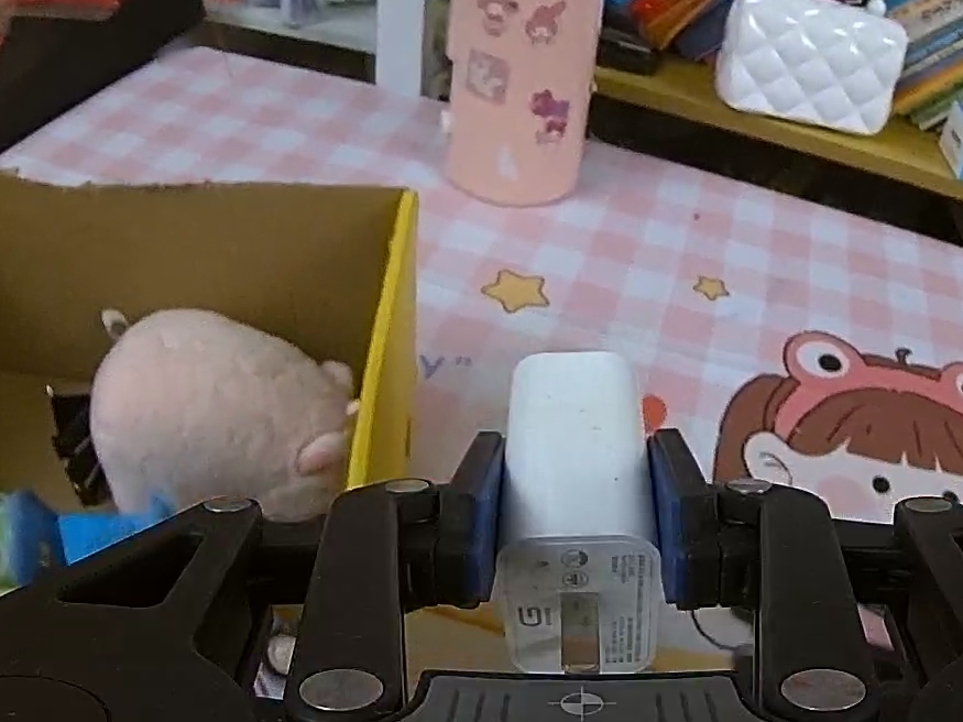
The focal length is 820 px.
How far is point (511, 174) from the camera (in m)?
0.486
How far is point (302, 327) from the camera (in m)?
0.310
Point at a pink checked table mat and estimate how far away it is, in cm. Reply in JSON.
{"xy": [802, 285], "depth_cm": 47.8}
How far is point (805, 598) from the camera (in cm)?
7.3
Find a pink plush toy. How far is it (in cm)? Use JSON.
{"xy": [208, 406], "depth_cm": 25.4}
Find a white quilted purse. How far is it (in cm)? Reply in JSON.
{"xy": [808, 65], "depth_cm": 53.6}
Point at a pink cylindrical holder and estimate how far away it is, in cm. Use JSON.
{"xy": [522, 65], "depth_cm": 44.7}
